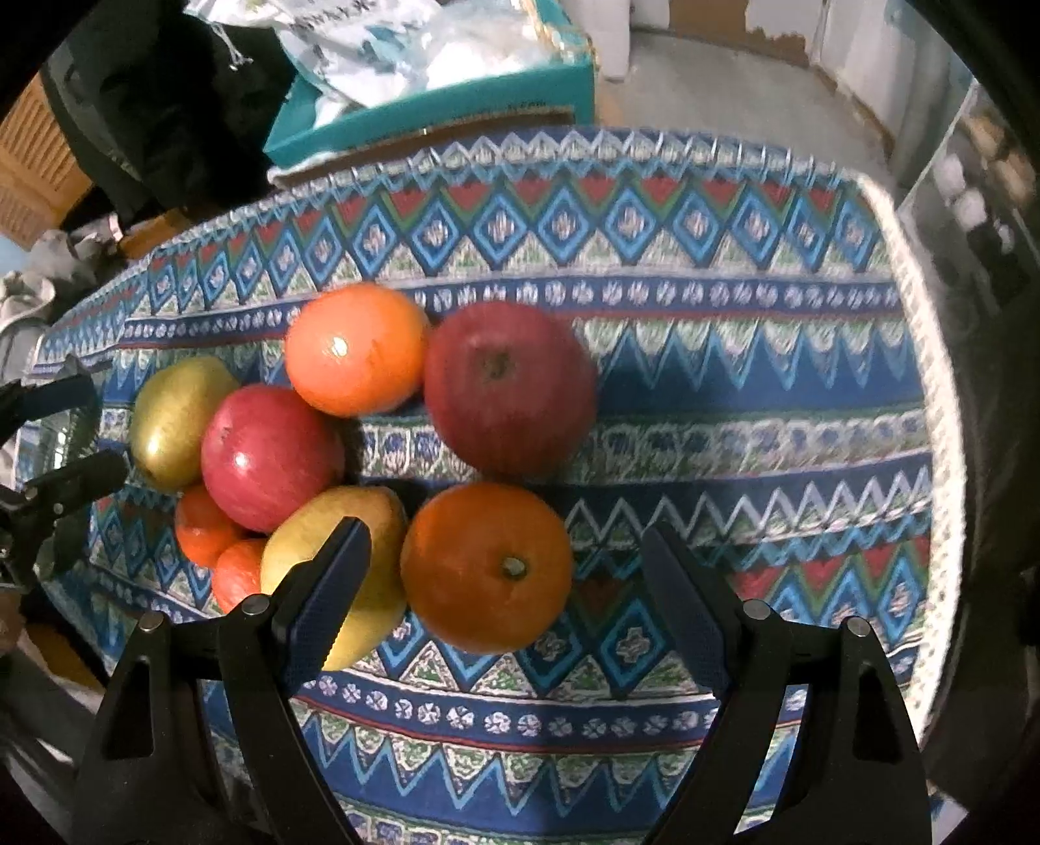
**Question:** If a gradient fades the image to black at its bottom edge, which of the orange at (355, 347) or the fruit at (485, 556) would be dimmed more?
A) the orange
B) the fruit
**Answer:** B) the fruit

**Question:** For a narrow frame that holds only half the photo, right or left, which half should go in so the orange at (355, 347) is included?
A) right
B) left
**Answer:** B) left

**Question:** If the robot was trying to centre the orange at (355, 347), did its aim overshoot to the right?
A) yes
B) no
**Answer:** A) yes

